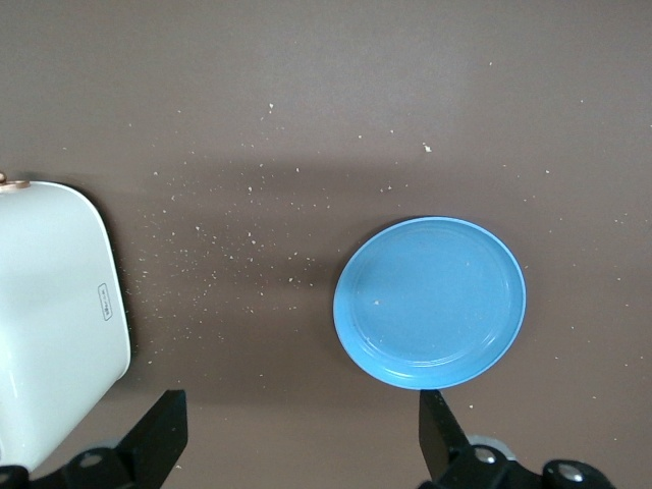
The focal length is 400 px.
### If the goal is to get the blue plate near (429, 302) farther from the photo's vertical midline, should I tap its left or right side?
Left.

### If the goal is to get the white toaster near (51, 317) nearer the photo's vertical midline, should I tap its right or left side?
Left.

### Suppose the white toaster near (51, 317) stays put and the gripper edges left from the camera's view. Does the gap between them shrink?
Yes.

